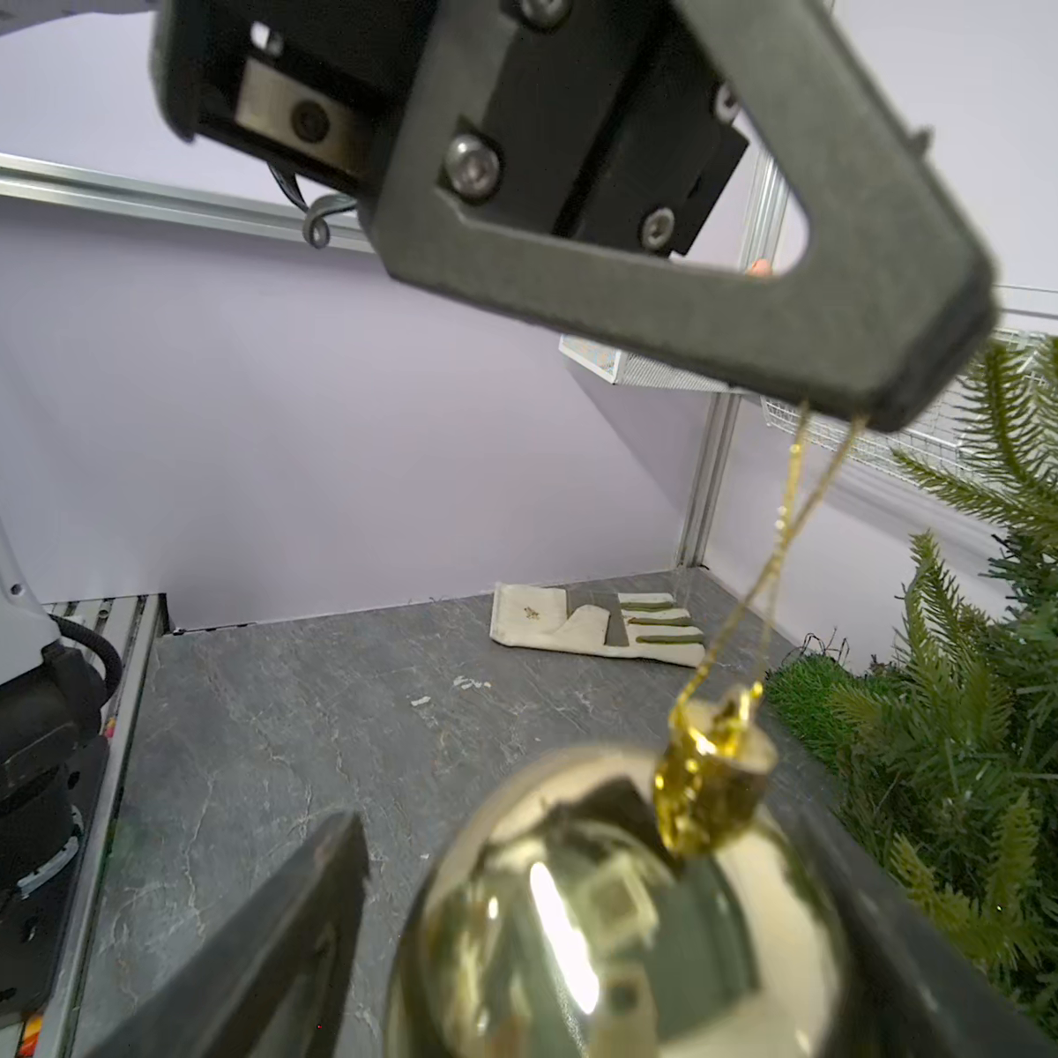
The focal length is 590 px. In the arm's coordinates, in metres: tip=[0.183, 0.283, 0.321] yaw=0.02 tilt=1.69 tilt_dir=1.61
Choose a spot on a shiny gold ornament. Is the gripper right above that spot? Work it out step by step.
Shiny gold ornament: at (620, 897)
Spot straight below the gripper: (577, 852)
Error right in the picture ≈ 0.003 m
Error up in the picture ≈ -0.022 m
Picture right, in the arm's axes = (cos(yaw), sin(yaw)) = (cos(0.02), sin(0.02)) = (1.000, 0.020)
Picture up, in the arm's axes = (-sin(yaw), cos(yaw)) = (-0.020, 1.000)
Move = error right · picture right + error up · picture up = 0.003 · (1.000, 0.020) + (-0.022) · (-0.020, 1.000) = (0.003, -0.022) m
Target = tip + move = (0.183, 0.283) + (0.003, -0.022) = (0.186, 0.261) m
Distance to move = √(0.003² + (-0.022)²) = 0.022 m
Lined up (within 0.02 m)? 0.022 ≥ 0.02, so no
